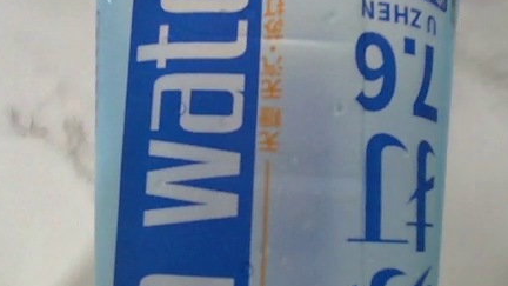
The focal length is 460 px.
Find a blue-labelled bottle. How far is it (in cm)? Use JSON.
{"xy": [276, 40], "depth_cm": 5.4}
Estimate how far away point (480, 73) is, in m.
0.20
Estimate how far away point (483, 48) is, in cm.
20.4
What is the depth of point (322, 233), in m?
0.05
